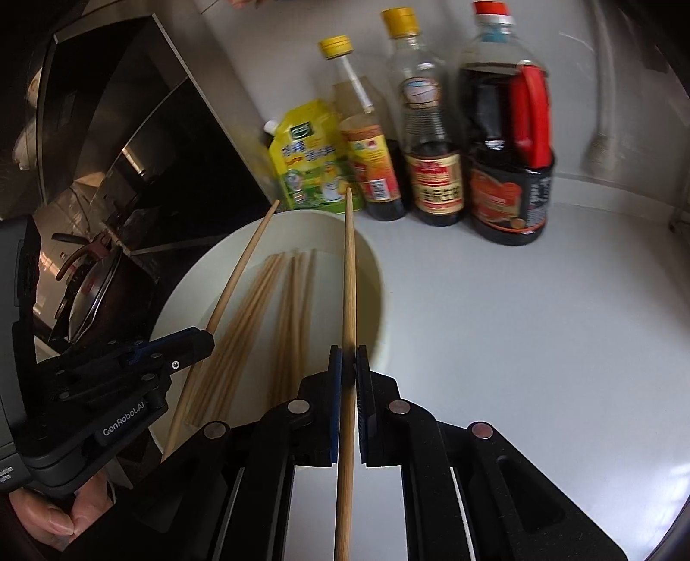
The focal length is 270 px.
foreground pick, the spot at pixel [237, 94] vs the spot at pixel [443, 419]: the spot at pixel [443, 419]
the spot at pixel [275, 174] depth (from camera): 0.383 m
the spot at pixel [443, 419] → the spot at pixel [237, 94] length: 0.465 m
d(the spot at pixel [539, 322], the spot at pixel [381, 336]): 0.167 m
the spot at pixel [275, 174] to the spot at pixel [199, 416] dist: 0.360 m
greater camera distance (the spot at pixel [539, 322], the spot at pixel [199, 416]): the spot at pixel [199, 416]
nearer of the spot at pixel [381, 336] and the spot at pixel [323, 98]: the spot at pixel [381, 336]
